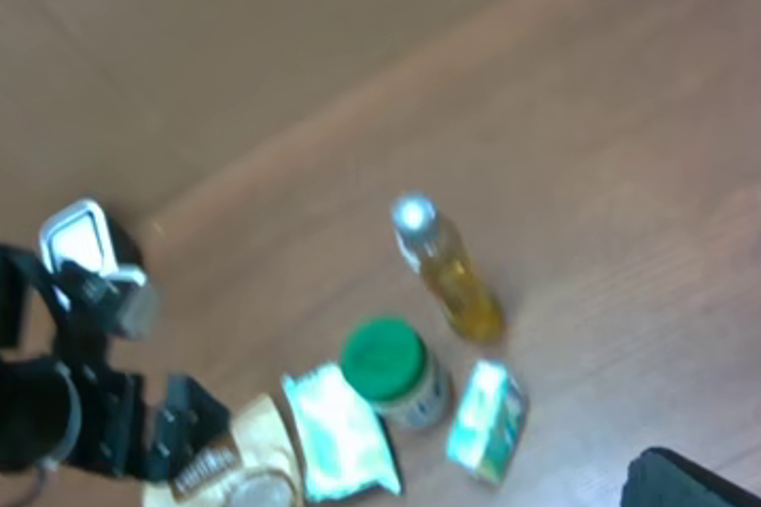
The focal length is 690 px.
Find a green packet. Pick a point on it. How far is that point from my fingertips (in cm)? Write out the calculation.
Where the fingertips would meet: at (295, 481), depth ≈ 9.5 cm
Green packet: at (488, 421), depth ≈ 49.7 cm
Forward = object depth − fingertip depth = 49.7 − 9.5 = 40.2 cm
Right of the fingertips ≈ 13.9 cm
Down from the fingertips ≈ 10.4 cm
Total distance = √(forward² + right² + down²) = √(40.2² + 13.9² + 10.4²) = 43.8 cm
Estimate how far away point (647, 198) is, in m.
0.583
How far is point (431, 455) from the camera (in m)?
0.554
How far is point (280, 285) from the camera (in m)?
0.722
